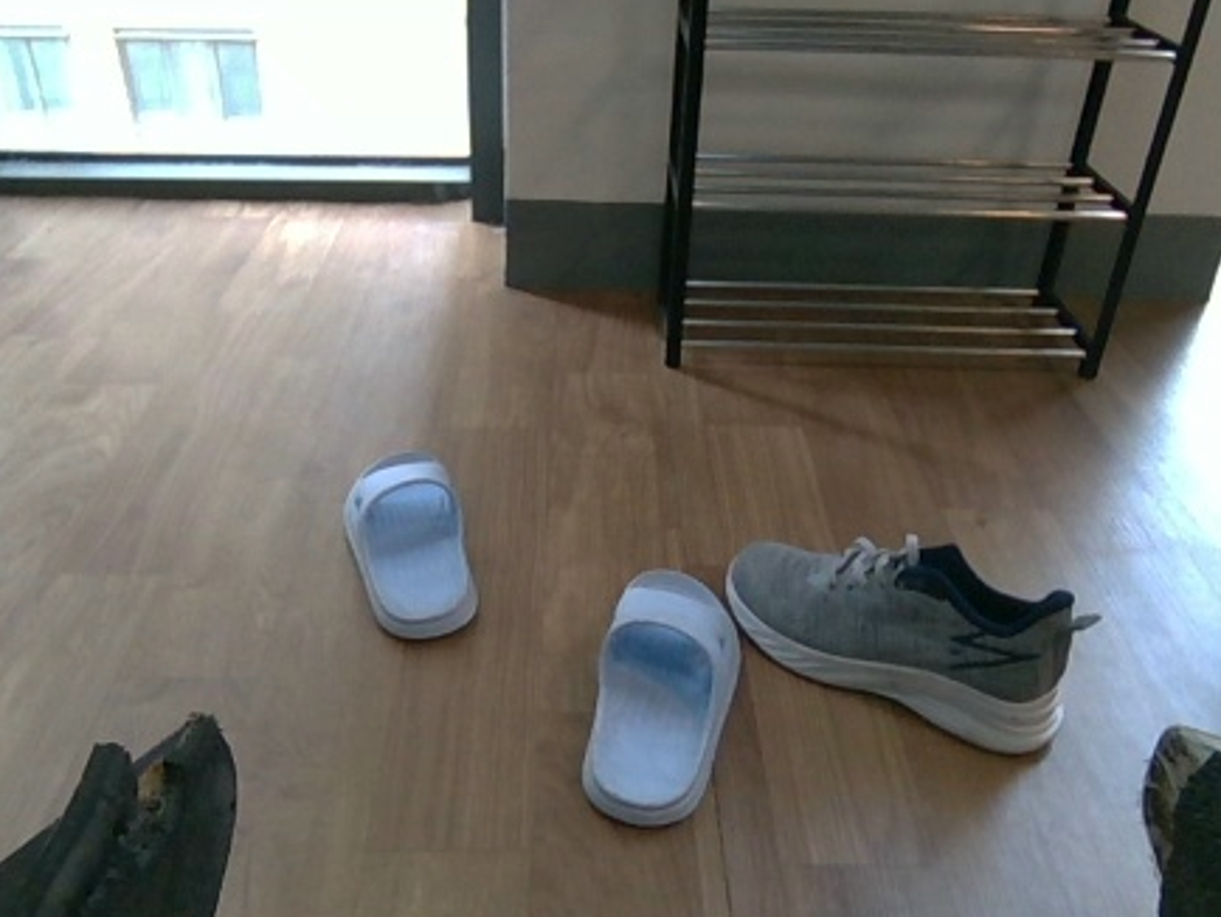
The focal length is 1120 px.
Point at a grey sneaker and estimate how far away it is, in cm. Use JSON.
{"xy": [907, 628], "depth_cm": 80.4}
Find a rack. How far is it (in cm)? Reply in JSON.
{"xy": [1025, 322], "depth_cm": 141.0}
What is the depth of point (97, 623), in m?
0.875
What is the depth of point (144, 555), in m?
0.956
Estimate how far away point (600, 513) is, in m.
1.013
